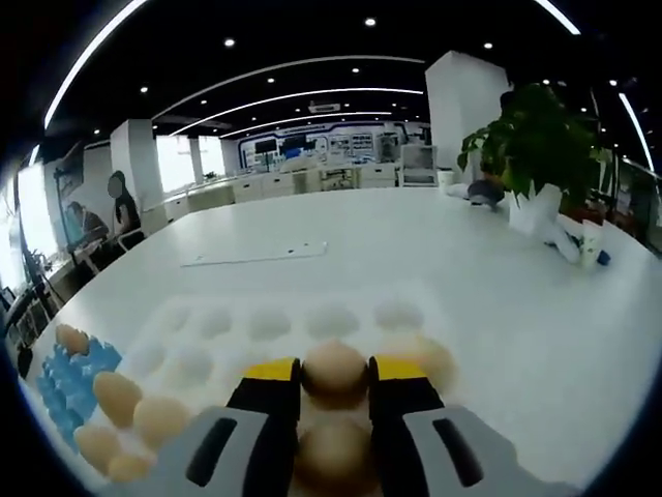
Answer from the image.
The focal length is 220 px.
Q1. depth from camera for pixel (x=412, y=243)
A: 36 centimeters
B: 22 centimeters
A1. A: 36 centimeters

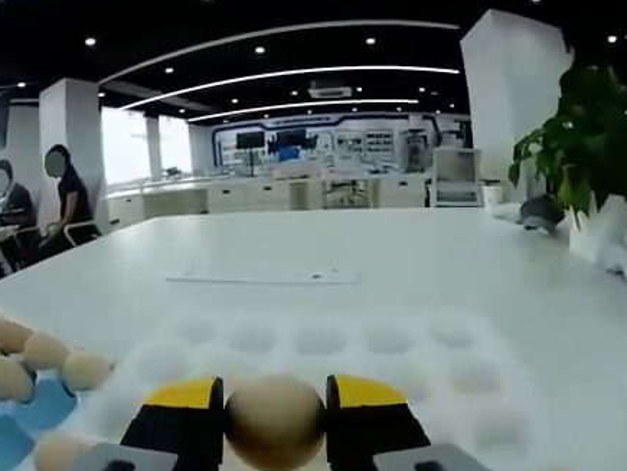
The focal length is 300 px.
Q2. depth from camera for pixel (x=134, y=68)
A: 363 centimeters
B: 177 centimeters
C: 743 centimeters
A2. A: 363 centimeters

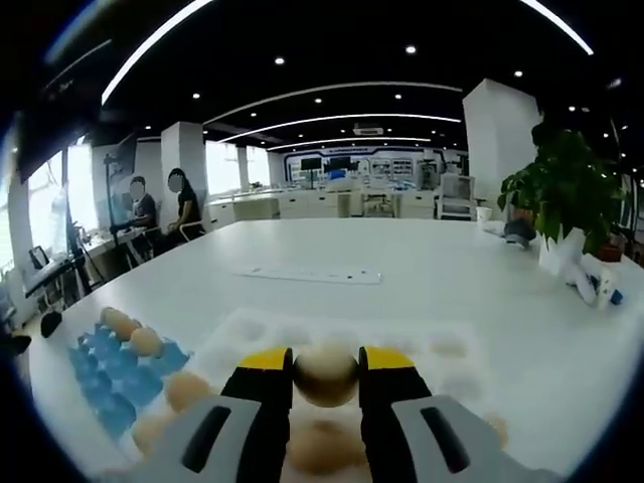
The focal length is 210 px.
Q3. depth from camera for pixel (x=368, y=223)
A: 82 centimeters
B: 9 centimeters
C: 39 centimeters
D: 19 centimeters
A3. A: 82 centimeters

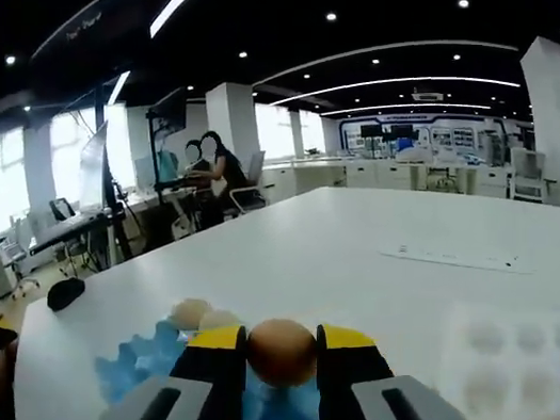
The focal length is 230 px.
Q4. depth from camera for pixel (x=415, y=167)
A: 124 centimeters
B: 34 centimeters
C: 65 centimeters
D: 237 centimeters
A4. D: 237 centimeters

